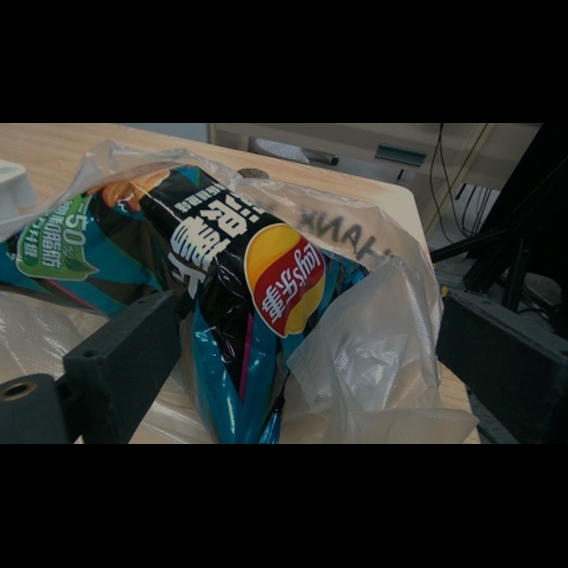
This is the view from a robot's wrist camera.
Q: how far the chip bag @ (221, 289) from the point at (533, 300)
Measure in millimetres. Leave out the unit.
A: 1474
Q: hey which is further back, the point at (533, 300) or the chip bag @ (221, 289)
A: point at (533, 300)
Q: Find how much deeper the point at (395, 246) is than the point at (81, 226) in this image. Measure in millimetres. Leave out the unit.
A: 107
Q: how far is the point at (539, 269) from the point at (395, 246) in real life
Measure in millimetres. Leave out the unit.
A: 1330
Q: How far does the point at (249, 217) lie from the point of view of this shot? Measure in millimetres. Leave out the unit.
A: 144
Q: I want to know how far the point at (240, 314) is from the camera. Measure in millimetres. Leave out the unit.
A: 126
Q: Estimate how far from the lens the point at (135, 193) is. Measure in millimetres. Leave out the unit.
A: 136
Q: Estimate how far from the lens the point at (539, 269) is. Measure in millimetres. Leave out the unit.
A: 1180
